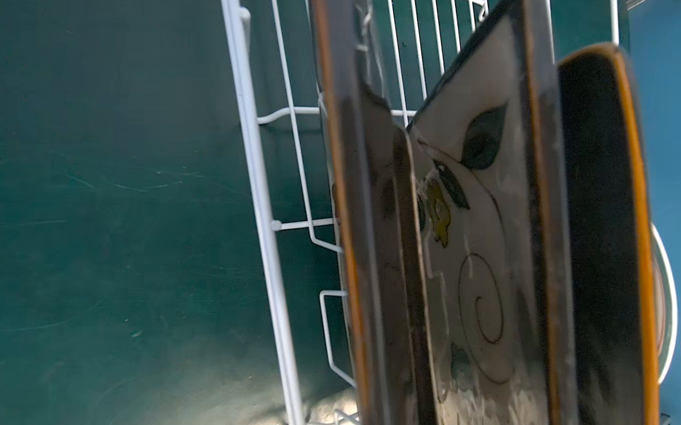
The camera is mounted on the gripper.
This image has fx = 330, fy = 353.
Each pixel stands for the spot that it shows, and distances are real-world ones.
Straight-line distance, the point at [167, 363] to the point at [129, 148]: 13cm.
Along the camera's viewing axis, the point at [180, 224] is 23cm out.
The segment joining the point at [180, 224] and the point at [61, 413] has a length of 12cm.
